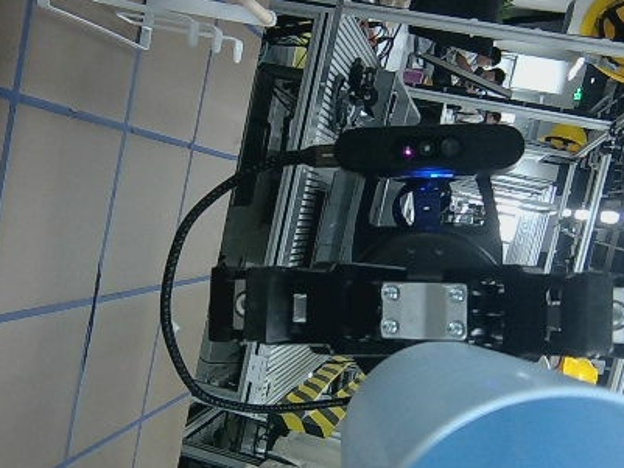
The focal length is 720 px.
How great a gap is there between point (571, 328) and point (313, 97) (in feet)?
5.81

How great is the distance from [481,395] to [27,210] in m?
0.75

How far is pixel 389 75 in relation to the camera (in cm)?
241.4

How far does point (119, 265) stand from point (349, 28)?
127.8 cm

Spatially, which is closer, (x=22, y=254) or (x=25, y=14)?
(x=25, y=14)

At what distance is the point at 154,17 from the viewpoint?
966mm

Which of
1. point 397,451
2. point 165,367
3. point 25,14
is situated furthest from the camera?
point 165,367

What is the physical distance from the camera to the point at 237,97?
134.9 centimetres

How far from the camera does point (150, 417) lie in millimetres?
1277

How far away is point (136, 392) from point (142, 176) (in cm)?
38.1

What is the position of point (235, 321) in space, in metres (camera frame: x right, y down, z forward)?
(-0.026, 0.030, 0.248)

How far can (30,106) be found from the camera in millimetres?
767

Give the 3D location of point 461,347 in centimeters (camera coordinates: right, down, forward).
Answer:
(3.9, 3.0, 19.0)

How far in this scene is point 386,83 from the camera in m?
2.40

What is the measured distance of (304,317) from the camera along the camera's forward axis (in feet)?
0.84

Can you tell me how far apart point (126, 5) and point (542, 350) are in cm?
75.9

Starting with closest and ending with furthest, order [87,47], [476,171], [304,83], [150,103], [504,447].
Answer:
[504,447] < [476,171] < [87,47] < [150,103] < [304,83]

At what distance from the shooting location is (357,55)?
7.360 feet

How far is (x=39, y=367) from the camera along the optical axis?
2.909 ft

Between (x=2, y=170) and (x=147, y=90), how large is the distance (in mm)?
312

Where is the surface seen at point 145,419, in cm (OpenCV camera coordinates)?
(-29.5, 32.8, 125.4)

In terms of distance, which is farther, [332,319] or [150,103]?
[150,103]

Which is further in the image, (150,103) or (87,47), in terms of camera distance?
(150,103)
